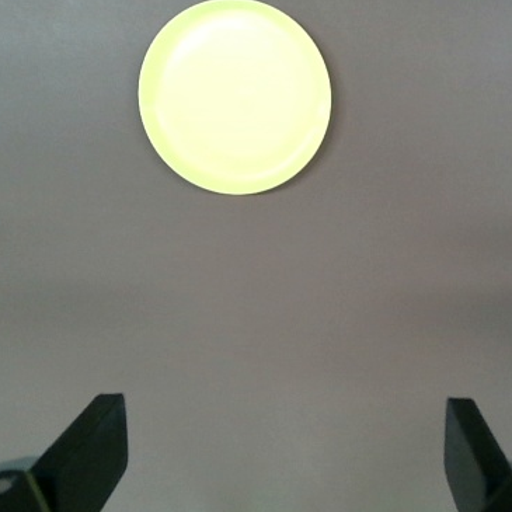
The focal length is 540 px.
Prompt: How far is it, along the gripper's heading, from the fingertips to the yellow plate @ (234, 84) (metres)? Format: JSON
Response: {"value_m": 0.384}

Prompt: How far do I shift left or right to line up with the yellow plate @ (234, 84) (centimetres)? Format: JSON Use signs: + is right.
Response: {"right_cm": -7.6}

